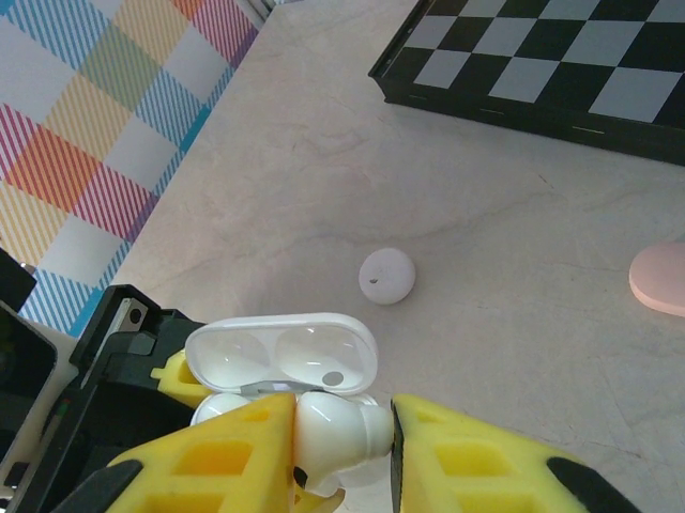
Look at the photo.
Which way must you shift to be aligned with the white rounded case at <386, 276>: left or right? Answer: right
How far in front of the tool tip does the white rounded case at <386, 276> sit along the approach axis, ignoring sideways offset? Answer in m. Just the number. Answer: 0.241
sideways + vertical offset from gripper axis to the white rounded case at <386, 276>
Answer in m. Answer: right: 0.038 / down: 0.096
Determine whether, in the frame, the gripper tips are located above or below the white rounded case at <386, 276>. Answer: below
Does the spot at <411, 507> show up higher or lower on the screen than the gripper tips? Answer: lower
